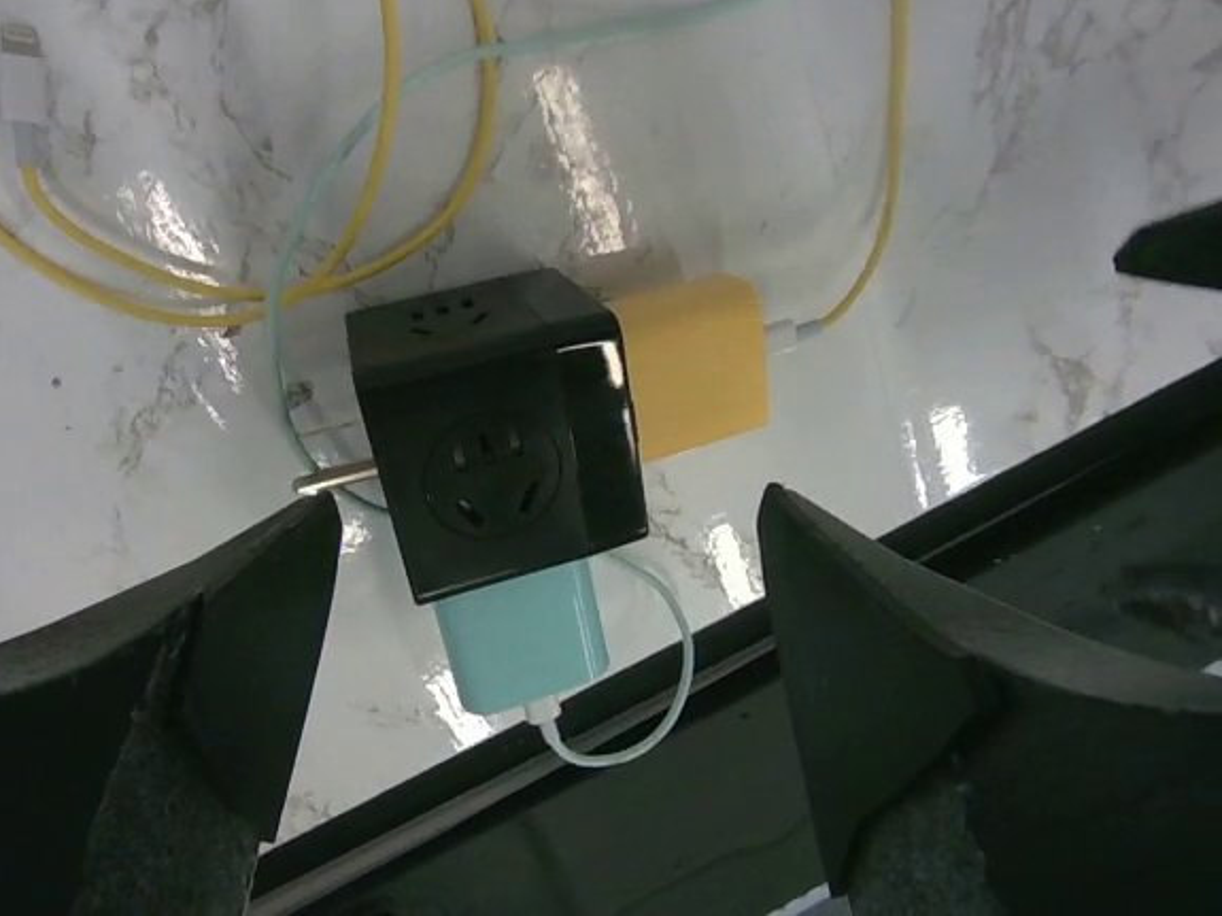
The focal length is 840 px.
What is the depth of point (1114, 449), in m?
0.320
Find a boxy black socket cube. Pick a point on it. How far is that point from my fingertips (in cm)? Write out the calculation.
Where the fingertips would meet: pixel (544, 513), depth ≈ 14.9 cm
Boxy black socket cube: pixel (491, 383), depth ≈ 17.7 cm
Ahead = object depth − fingertip depth = 17.7 − 14.9 = 2.8 cm
Right of the fingertips ≈ -1.1 cm
Down from the fingertips ≈ -2.4 cm
Distance = √(ahead² + right² + down²) = √(2.8² + (-1.1)² + (-2.4)²) = 3.8 cm
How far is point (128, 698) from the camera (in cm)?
7.7
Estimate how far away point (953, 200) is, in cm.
25.8
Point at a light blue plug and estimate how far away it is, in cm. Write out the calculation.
Location: (525, 640)
Edge pixels: (449, 662), (600, 619)
Apparent size = √((600 − 449)² + (662 − 619)²) = 157 px
Actual size ≈ 4.0 cm
Distance = focal length × actual size ÷ apparent size = 840 × 4.0 ÷ 157 = 21.4 cm
